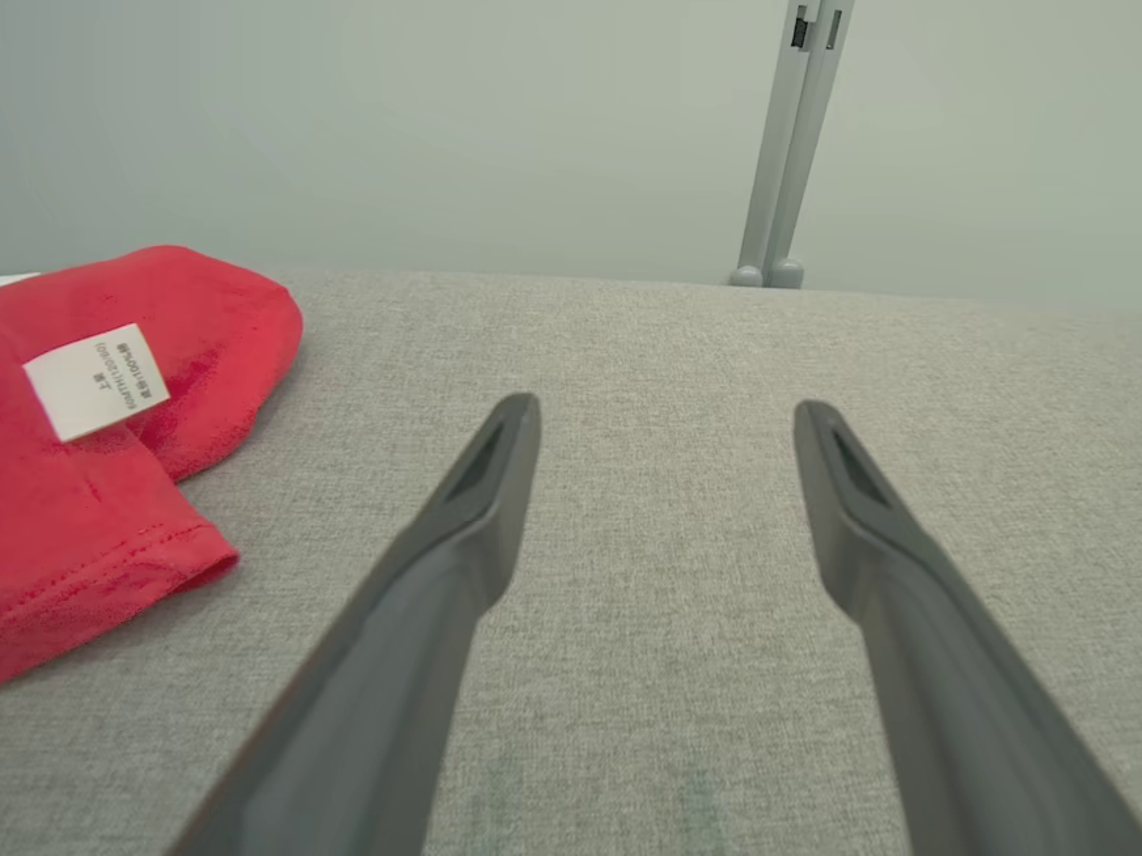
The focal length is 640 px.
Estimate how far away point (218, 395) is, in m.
0.220
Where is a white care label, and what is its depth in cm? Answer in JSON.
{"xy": [98, 381], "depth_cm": 17.8}
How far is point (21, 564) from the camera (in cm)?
14.8
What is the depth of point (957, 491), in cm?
24.1
